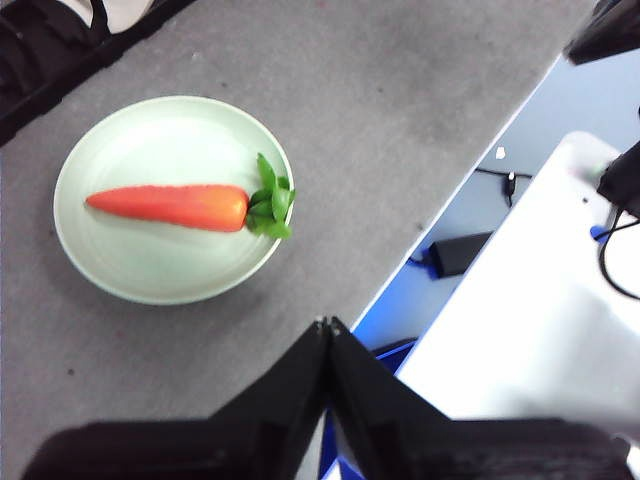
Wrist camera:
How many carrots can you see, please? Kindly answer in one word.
One
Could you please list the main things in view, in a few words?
Plate, carrot, tabletops, cables, black gripper
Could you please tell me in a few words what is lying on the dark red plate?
The plate is pale green; a carrot
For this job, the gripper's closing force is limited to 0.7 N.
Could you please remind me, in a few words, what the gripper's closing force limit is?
0.7 N
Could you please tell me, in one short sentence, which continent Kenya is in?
Kenya is in Africa.
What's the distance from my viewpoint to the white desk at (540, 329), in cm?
40.1
